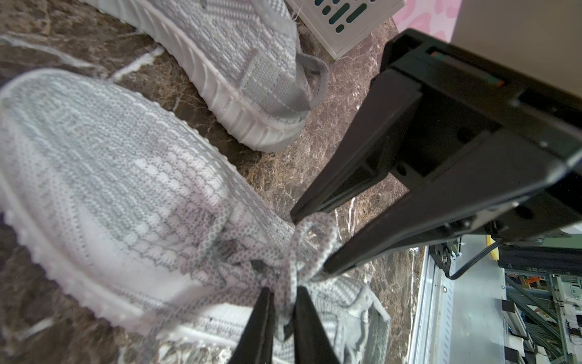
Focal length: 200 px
If a laser pointer's dot moved from the ribbed sole at (255, 132) to the shoe at (140, 220) on a screen displaying this picture, would it travel right or left?
=> Left
If a sideways scanning beam hits the shoe at (140, 220) after the ribbed sole at (255, 132), is it travelling toward the right or left?
=> Left
A gripper starting at the camera moves straight at a fixed speed. Which of the shoe at (140, 220) or the ribbed sole at (255, 132) takes less time to reach?
=> The shoe
If the ribbed sole at (255, 132) and the shoe at (140, 220) swapped places, would the ribbed sole at (255, 132) look smaller to the camera afterward?
=> No
